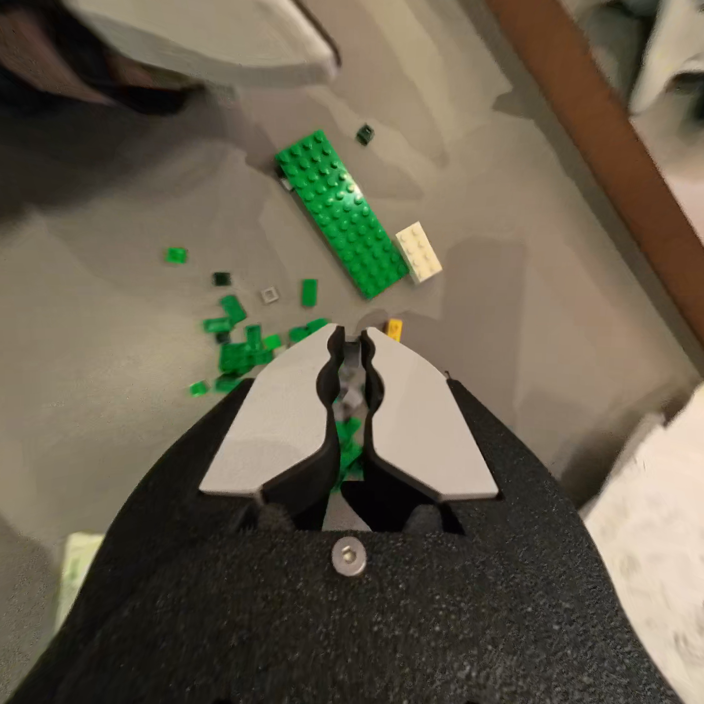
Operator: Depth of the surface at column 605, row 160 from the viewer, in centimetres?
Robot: The depth is 18 centimetres.
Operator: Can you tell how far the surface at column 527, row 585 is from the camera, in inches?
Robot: Maybe 2 inches.
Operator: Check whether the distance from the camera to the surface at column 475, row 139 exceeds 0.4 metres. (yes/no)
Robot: no
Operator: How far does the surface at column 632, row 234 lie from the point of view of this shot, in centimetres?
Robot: Its depth is about 20 centimetres.
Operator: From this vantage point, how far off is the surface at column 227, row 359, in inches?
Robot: The depth is 7 inches.
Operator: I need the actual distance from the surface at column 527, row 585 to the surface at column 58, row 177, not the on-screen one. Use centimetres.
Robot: It comes to 26 centimetres.
